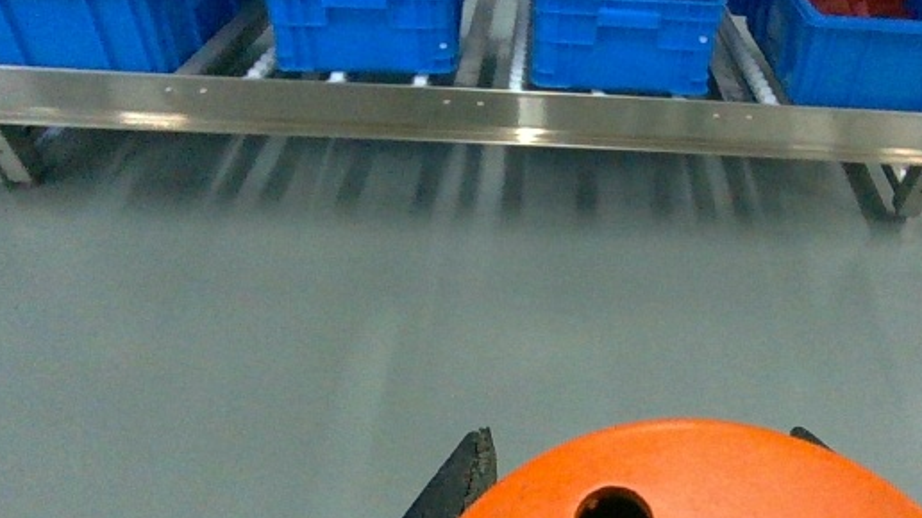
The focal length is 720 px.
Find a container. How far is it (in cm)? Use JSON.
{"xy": [640, 24], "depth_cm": 119.9}
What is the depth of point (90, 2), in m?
1.121
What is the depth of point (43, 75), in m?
1.190
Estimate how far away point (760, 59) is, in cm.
146.7
